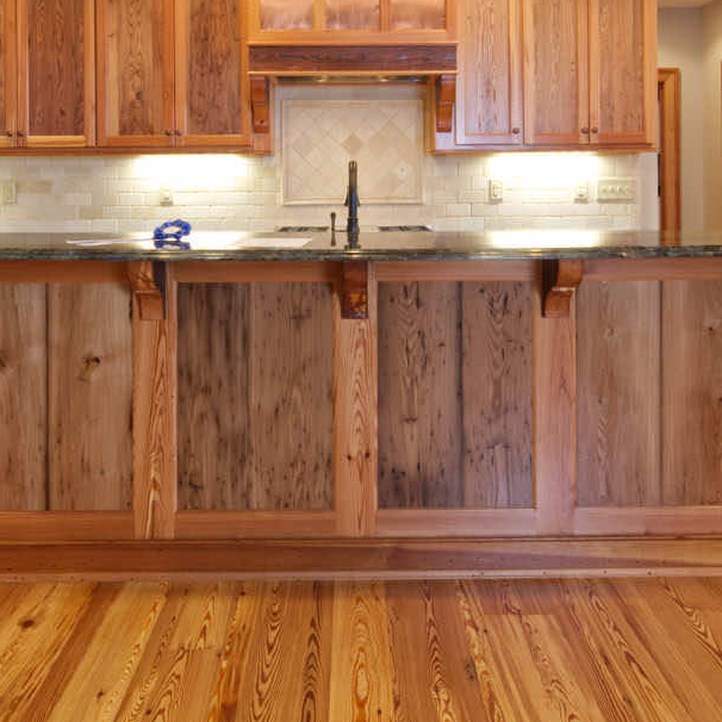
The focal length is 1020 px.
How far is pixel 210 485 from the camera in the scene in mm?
2936

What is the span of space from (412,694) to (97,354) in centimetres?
132

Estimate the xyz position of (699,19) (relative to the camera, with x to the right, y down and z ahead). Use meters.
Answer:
(2.73, -2.75, 8.16)

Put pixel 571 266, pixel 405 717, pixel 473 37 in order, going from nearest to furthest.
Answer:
pixel 405 717, pixel 571 266, pixel 473 37

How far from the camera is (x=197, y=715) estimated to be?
2127 mm

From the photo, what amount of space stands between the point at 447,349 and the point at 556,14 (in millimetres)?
2838

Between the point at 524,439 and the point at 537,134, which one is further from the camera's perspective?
the point at 537,134

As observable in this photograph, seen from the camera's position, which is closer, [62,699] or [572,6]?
[62,699]

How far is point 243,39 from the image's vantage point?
16.5 feet

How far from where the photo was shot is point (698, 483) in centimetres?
298

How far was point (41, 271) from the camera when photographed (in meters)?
2.85

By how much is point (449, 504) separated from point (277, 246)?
894mm

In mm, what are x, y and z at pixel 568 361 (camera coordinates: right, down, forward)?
(592, 1, 2909)

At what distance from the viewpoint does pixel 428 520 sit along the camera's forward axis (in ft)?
9.65

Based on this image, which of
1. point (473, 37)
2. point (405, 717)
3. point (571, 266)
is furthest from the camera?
point (473, 37)

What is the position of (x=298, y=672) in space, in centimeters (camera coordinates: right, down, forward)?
(-14, 71, 233)

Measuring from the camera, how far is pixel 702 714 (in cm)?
214

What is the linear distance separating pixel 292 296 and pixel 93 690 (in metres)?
1.18

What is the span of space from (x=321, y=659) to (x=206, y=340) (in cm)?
97

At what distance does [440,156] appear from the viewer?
5.35 metres

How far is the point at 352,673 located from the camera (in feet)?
7.61

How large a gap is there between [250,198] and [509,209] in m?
1.37
